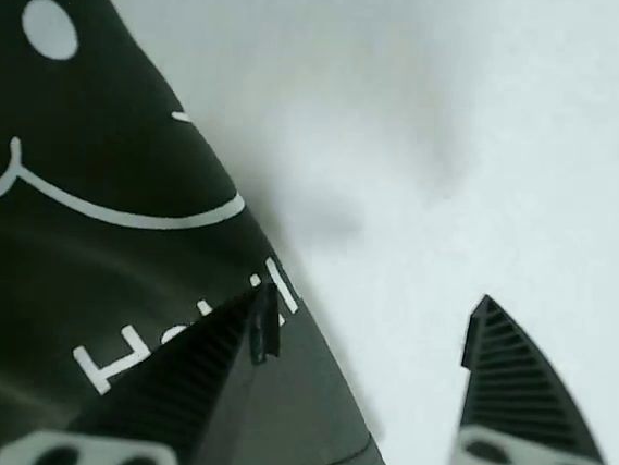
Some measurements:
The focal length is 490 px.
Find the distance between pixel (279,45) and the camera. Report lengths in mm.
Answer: roughly 128 millimetres
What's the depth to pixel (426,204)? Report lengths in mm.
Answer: roughly 151 millimetres
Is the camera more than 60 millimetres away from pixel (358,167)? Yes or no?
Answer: yes
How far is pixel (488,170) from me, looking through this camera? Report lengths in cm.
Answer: roughly 15.0 centimetres
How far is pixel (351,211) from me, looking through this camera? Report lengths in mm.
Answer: roughly 148 millimetres
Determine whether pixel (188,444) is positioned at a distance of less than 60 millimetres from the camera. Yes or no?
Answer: no
